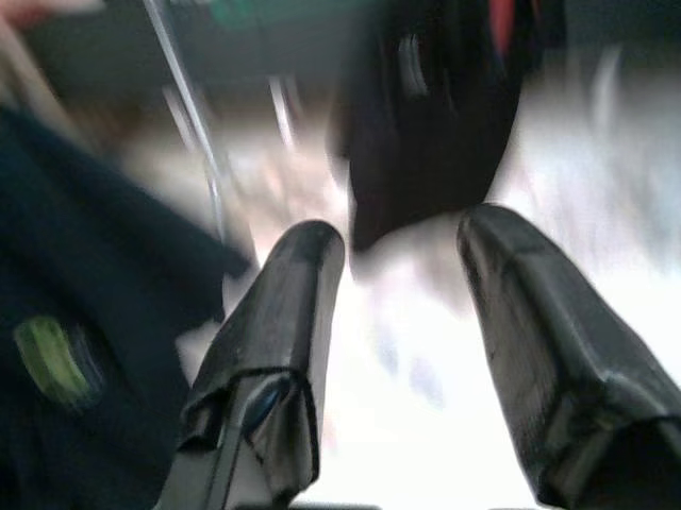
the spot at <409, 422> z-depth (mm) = 771
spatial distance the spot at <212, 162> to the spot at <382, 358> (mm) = 525
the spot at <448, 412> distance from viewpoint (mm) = 772
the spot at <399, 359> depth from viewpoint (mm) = 840
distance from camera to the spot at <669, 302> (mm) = 833
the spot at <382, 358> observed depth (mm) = 846
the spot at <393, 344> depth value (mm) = 859
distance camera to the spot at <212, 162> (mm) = 871
